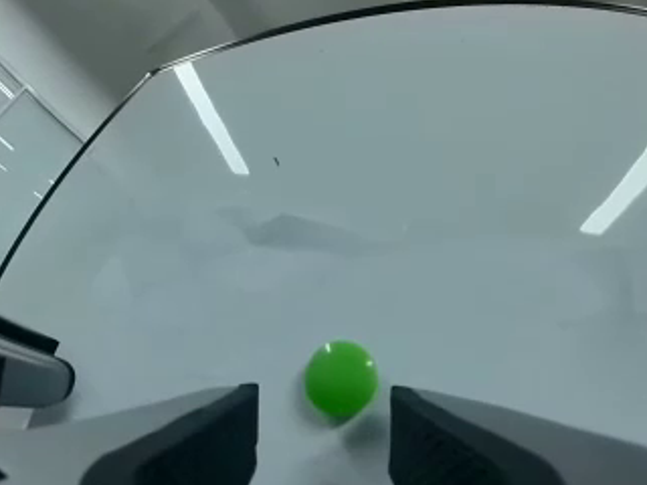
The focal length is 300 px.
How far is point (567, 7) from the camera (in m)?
0.223
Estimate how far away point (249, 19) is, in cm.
247.9
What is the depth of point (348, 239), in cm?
15.4
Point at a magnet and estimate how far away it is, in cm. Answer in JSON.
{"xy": [340, 380], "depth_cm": 11.0}
